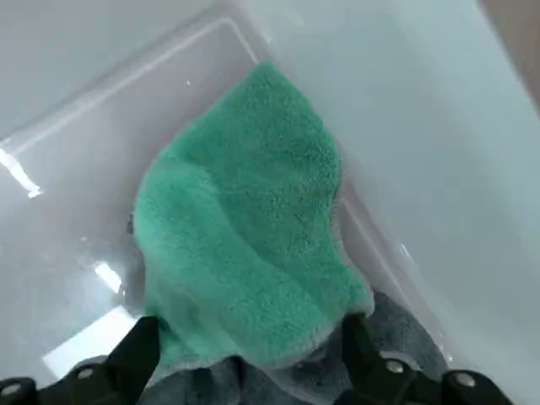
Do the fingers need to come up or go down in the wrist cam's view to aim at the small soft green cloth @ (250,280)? up
